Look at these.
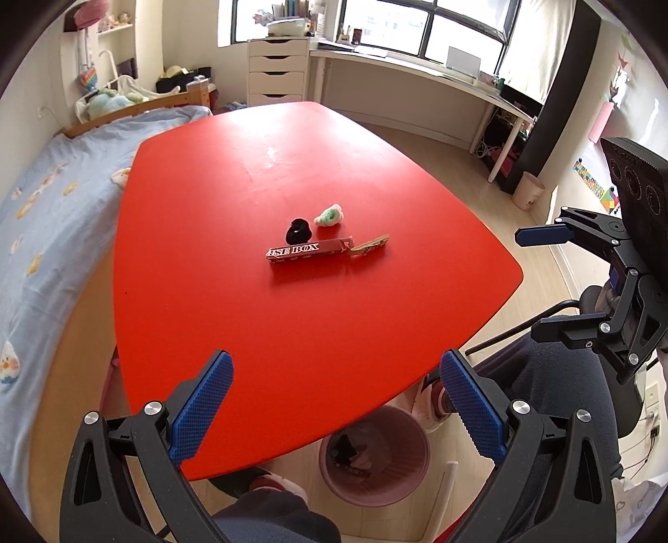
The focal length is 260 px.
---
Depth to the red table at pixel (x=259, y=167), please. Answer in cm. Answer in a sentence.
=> The distance from the camera to the red table at pixel (x=259, y=167) is 37.5 centimeters.
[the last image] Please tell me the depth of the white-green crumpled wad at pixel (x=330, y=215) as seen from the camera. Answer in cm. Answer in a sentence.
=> The white-green crumpled wad at pixel (x=330, y=215) sits 29.6 centimeters from the camera.
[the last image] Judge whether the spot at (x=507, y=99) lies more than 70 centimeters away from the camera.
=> Yes.
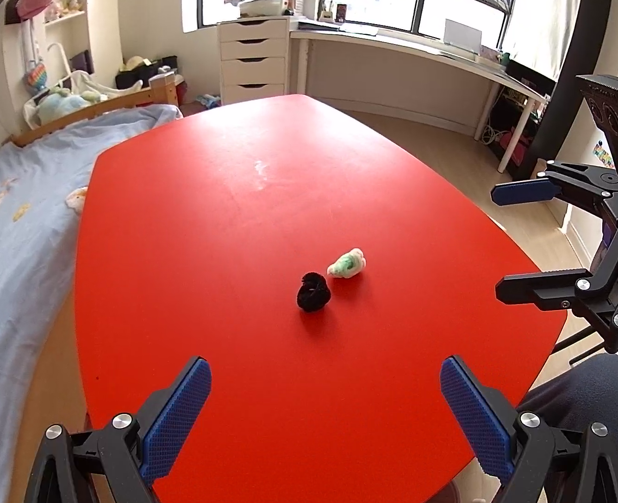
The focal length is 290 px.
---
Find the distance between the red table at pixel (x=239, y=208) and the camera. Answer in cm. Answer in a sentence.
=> By my estimate, the red table at pixel (x=239, y=208) is 33.2 centimeters from the camera.
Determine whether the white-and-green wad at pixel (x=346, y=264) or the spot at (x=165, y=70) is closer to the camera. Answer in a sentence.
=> Between the spot at (x=165, y=70) and the white-and-green wad at pixel (x=346, y=264), the nearer to the camera turns out to be the white-and-green wad at pixel (x=346, y=264).
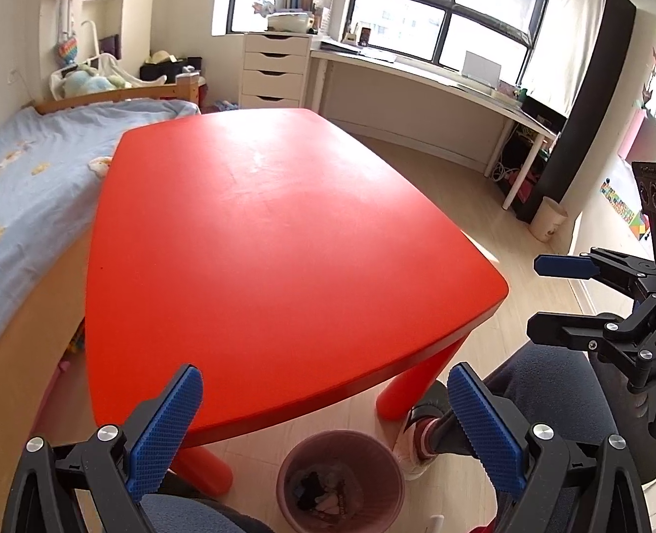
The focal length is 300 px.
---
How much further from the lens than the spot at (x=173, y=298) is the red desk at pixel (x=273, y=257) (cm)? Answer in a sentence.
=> The difference in camera distance, the red desk at pixel (x=273, y=257) minus the spot at (x=173, y=298), is 6.4 centimeters.
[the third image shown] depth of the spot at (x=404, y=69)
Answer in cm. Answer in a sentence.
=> The z-distance from the camera to the spot at (x=404, y=69) is 127.4 centimeters.
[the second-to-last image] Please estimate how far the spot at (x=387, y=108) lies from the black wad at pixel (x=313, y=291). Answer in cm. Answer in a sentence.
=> distance from the spot at (x=387, y=108) to the black wad at pixel (x=313, y=291) is roughly 193.4 centimeters
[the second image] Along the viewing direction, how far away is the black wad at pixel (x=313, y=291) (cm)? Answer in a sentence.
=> The depth of the black wad at pixel (x=313, y=291) is 23.5 centimeters.
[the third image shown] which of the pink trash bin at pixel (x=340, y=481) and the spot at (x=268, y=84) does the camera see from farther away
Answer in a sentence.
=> Between the pink trash bin at pixel (x=340, y=481) and the spot at (x=268, y=84), the object deeper in the scene is the spot at (x=268, y=84).
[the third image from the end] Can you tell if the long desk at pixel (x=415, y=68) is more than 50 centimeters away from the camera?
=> Yes.
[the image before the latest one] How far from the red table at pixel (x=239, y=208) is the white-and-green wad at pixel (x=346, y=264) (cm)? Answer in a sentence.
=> Measured point to point, the white-and-green wad at pixel (x=346, y=264) and the red table at pixel (x=239, y=208) are 15.3 centimeters apart.
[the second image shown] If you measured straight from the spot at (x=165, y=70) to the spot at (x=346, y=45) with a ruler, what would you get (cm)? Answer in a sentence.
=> In the real scene, the spot at (x=165, y=70) and the spot at (x=346, y=45) are separated by 118.0 centimeters, point to point.
